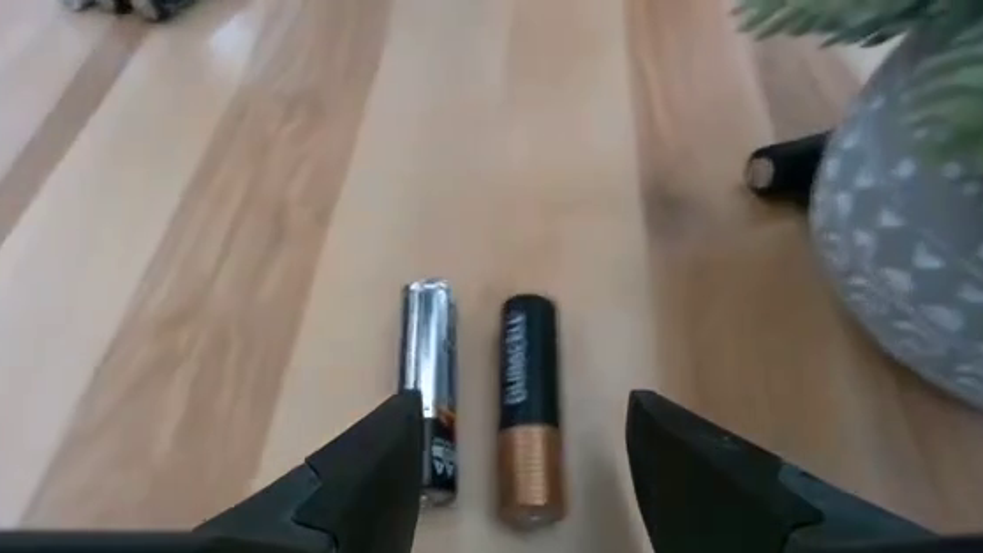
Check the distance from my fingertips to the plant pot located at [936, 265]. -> ~8.0 cm
